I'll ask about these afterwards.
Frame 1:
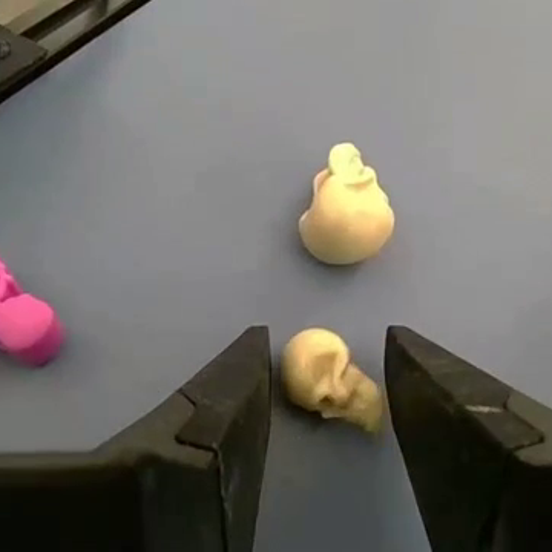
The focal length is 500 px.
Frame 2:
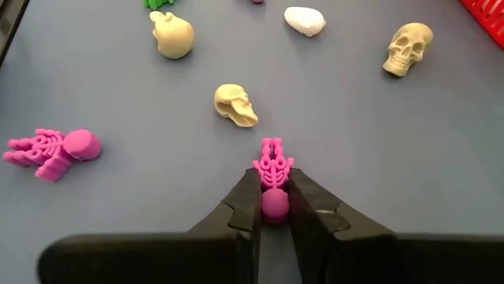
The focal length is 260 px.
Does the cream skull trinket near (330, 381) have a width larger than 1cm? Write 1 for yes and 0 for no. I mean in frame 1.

1

